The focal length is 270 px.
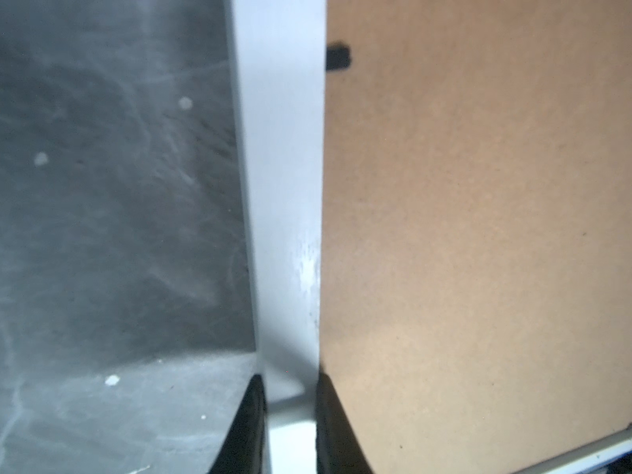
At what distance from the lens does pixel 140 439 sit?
0.102 metres

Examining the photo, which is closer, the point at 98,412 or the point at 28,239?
the point at 28,239

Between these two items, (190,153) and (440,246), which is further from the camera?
(440,246)

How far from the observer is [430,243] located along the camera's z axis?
3.60 inches

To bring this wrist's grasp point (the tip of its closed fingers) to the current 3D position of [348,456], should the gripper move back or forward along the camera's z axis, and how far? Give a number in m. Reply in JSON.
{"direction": "back", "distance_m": 0.033}

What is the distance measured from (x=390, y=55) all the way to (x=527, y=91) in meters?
0.043

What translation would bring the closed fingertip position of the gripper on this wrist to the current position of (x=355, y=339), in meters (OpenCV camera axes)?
(0.023, -0.015, 0.008)

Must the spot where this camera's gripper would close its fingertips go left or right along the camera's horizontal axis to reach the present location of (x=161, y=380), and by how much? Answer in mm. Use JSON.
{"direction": "left", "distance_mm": 50}

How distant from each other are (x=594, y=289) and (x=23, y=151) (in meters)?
0.217

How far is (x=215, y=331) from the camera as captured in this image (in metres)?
0.095

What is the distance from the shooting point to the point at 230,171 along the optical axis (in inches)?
3.06

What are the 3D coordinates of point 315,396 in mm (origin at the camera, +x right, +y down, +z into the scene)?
(0, 48, 84)

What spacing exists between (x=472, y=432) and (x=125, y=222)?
18.4 cm

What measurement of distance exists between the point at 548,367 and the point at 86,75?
218 millimetres

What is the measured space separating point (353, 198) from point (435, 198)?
0.087ft

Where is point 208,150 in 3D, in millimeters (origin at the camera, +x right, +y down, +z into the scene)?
(-31, -23, 74)

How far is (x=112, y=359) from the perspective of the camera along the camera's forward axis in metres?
0.086

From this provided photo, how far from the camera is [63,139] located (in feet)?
0.204

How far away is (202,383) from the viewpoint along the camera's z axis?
10.2cm

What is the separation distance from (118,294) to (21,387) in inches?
1.84

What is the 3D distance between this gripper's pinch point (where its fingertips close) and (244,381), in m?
0.027

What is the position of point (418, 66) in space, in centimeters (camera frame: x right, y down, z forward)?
(2.6, -4.1, 7.0)

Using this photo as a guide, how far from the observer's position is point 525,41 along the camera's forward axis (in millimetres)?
76

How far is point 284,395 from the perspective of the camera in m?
0.082

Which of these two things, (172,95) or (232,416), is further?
(232,416)
